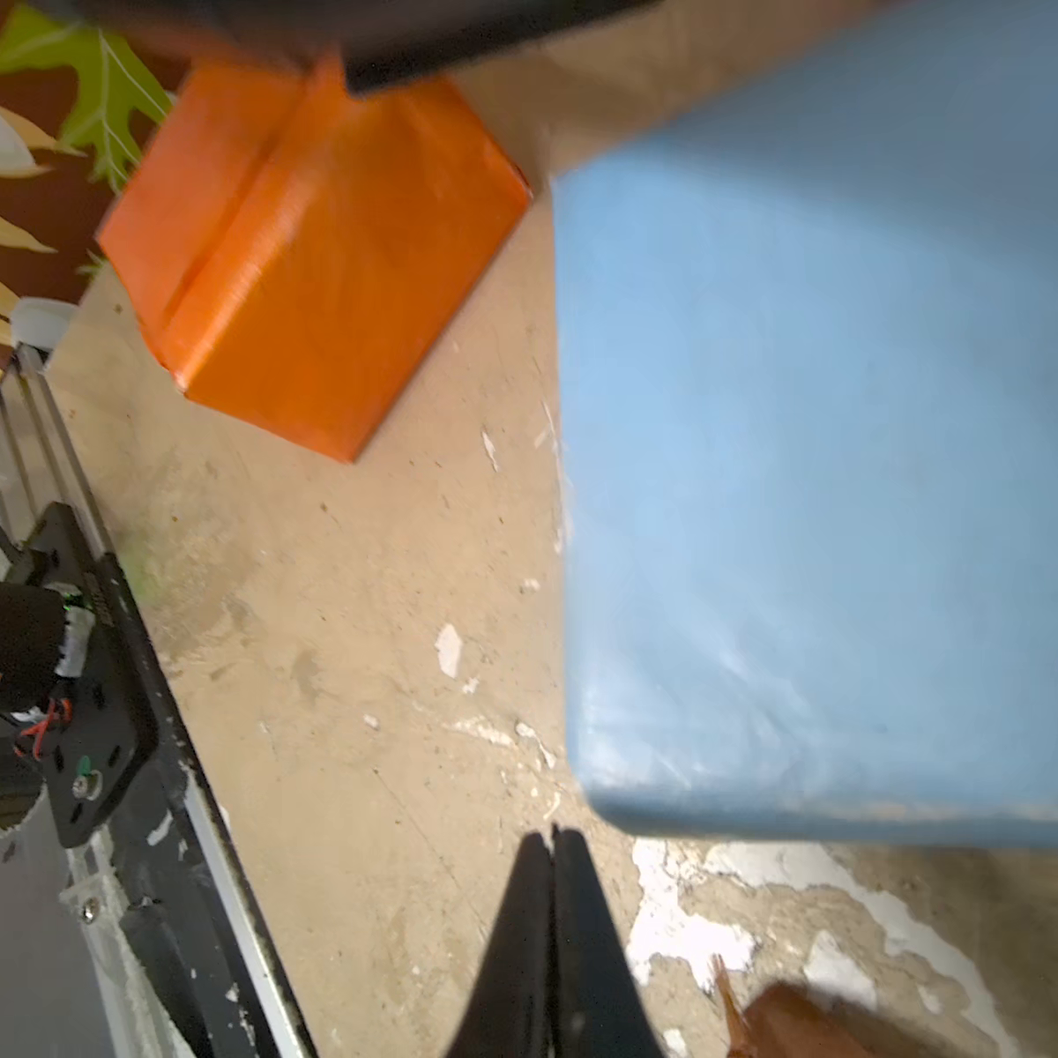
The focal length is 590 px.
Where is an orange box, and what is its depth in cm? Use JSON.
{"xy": [309, 275], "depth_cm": 20.4}
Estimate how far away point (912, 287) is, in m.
0.09
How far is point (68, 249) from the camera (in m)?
0.48
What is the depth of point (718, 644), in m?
0.09
